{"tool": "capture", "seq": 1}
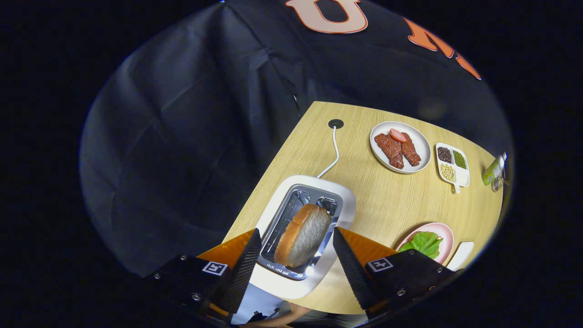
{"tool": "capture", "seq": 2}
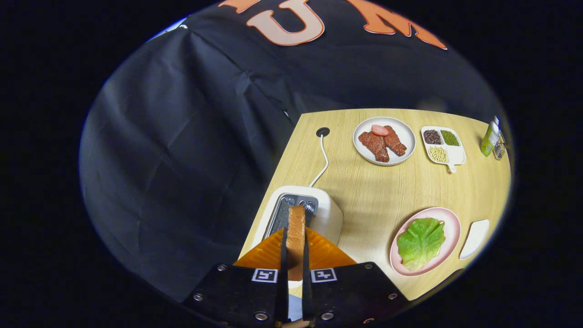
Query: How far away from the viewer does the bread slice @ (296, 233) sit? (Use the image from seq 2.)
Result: About 0.119 metres.
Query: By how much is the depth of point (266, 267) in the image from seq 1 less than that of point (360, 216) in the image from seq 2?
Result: 0.176 metres.
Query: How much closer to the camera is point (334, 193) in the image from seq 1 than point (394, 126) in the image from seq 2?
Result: 0.215 metres.
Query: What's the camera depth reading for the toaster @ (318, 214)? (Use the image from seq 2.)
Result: About 0.221 metres.
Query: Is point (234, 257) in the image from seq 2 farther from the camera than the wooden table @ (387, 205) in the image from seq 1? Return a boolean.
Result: True
